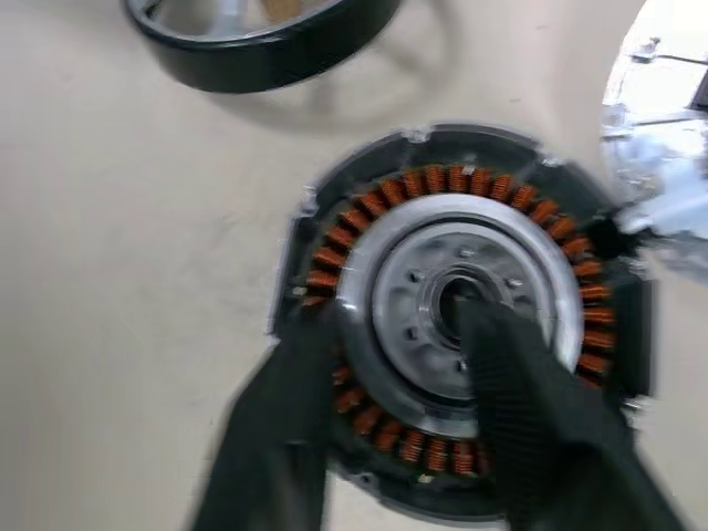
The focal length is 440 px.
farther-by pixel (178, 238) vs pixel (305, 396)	7.4 cm
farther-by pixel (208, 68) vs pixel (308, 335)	3.7 cm
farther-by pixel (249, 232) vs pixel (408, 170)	2.8 cm
